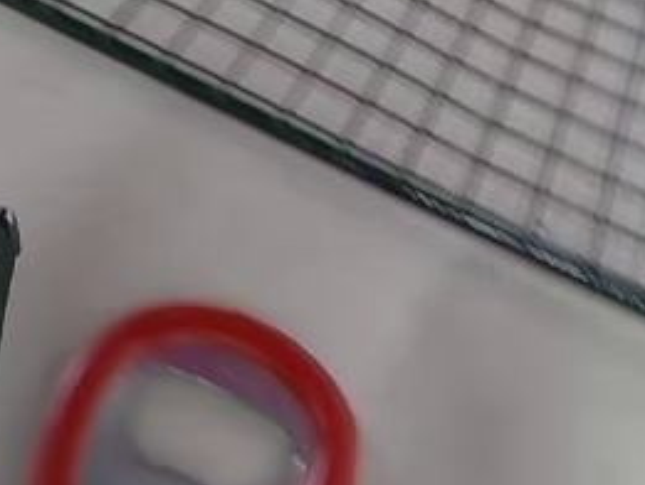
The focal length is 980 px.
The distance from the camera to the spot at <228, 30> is 197 mm.
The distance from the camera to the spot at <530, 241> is 190 mm.
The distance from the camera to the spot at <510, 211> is 193 mm.
